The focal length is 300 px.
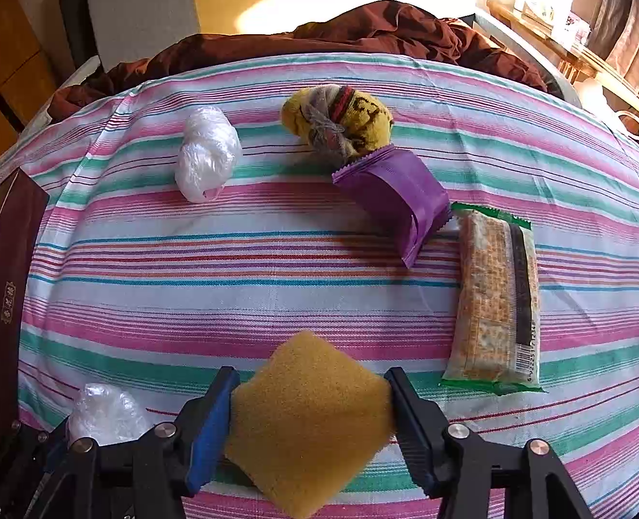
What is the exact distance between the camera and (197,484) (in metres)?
0.06

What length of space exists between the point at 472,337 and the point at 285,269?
0.10m

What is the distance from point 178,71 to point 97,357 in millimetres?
353

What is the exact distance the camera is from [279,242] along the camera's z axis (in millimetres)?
164

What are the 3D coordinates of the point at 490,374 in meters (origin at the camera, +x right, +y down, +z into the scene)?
(0.077, 0.049, 0.108)

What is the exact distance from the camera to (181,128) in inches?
8.82

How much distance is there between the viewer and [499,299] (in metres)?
0.12

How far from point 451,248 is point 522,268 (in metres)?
0.04

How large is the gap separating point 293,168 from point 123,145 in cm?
18.0

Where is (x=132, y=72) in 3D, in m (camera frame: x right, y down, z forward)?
(-0.298, -0.322, 0.343)

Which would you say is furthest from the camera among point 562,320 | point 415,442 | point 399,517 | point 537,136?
point 537,136

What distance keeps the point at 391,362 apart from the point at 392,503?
70mm

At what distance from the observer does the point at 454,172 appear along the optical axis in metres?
0.19

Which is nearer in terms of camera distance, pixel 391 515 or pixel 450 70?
pixel 391 515

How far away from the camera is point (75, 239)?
0.582 feet

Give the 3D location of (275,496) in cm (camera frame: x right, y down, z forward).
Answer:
(-1.4, 7.8, 7.5)

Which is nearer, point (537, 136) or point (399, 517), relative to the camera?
point (399, 517)

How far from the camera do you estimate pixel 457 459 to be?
0.193 feet

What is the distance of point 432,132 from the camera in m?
0.21

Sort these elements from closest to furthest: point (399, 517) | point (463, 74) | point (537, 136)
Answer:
point (399, 517) → point (537, 136) → point (463, 74)

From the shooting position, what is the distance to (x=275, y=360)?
0.11 meters

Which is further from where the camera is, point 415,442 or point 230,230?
point 230,230

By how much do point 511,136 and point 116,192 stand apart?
0.34m
